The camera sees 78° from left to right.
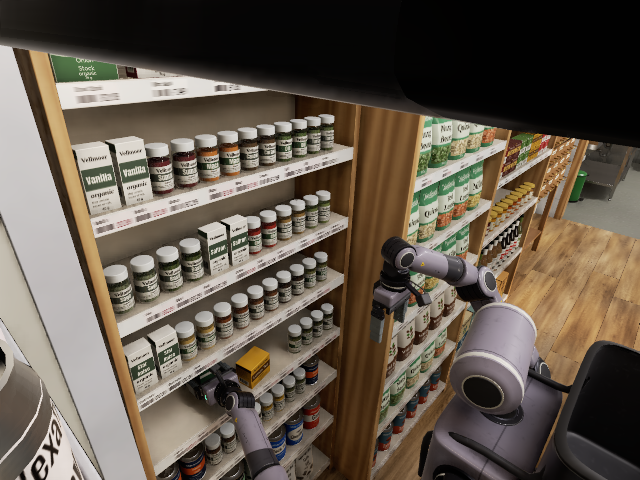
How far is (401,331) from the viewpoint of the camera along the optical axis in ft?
5.023

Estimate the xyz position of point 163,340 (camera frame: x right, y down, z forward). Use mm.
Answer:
(-345, 222, 876)

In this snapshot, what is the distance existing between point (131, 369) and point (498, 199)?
236.9 centimetres

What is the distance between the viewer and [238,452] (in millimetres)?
1227

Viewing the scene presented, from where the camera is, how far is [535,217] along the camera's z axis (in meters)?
4.552

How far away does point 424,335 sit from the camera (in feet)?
5.550

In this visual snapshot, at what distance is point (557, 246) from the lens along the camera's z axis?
3.924 meters

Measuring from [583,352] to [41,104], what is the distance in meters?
3.072

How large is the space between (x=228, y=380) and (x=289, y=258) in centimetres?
48.4

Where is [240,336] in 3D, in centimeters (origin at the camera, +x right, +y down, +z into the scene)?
(-20.9, 25.4, 104.6)

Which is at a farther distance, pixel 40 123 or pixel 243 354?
pixel 243 354

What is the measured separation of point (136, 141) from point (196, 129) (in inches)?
13.41

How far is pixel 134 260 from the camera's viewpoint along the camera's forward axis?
2.604 feet

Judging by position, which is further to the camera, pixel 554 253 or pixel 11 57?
pixel 554 253

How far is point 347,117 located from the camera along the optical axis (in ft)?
3.669

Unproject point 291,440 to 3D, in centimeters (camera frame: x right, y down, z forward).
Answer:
(-10.9, 76.7, 151.9)

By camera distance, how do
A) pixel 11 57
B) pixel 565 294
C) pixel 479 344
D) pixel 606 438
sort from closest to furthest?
1. pixel 11 57
2. pixel 479 344
3. pixel 606 438
4. pixel 565 294

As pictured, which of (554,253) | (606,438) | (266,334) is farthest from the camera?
(554,253)

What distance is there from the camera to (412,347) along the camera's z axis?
162.8cm

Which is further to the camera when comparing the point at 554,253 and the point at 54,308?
the point at 554,253

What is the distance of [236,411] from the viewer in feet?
3.203

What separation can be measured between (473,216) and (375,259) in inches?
22.78
